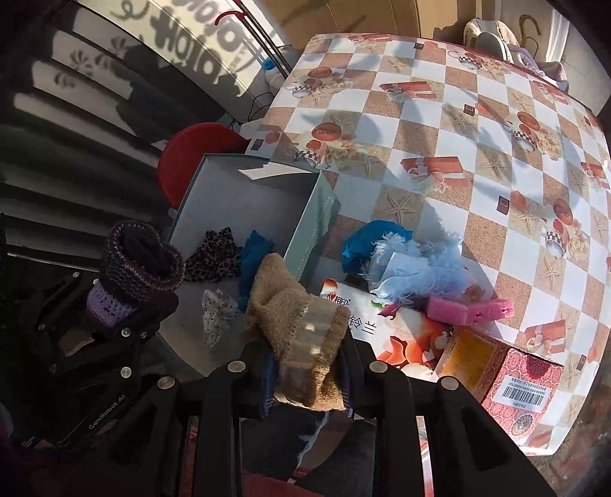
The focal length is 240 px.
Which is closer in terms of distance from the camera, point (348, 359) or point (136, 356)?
point (348, 359)

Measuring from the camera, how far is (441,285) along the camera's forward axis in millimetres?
229

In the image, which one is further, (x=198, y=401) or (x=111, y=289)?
(x=111, y=289)

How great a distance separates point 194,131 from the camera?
1.850 ft

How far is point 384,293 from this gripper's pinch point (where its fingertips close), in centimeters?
12.5

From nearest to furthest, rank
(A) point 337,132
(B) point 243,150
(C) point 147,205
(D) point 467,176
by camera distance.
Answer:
(D) point 467,176 < (A) point 337,132 < (B) point 243,150 < (C) point 147,205

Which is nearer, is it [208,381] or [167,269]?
[208,381]

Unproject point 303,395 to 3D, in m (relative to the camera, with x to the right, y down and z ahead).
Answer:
(-0.002, 0.057, 0.088)

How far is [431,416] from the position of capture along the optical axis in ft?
0.20

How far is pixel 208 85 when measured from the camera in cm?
85.9

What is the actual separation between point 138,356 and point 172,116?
121.9 centimetres

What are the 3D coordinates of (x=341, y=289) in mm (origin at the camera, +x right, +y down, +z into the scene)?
(36, 30, 252)

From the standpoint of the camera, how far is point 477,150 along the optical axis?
10.29 inches

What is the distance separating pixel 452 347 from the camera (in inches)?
7.88

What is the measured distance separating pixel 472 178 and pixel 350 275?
0.763ft

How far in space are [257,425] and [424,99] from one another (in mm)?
650

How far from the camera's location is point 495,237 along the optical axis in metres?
0.24

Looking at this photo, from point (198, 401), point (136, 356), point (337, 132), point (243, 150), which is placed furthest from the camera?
point (243, 150)

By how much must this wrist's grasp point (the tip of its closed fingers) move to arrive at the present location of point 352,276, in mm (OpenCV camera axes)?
(58, -16, 181)

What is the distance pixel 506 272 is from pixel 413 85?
348mm

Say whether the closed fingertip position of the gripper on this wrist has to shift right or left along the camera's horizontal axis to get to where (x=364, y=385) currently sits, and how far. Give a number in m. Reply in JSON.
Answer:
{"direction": "right", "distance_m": 0.018}

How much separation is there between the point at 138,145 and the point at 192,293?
93.2 cm

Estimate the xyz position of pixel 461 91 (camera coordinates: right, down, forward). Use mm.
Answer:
(276, -305, 271)

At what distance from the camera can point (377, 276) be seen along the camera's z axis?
23.2 cm

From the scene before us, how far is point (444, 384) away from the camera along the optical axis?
0.06 meters

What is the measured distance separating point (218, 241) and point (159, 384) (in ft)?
1.02

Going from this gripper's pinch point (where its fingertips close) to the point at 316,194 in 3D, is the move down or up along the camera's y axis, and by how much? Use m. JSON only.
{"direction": "up", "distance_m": 0.109}
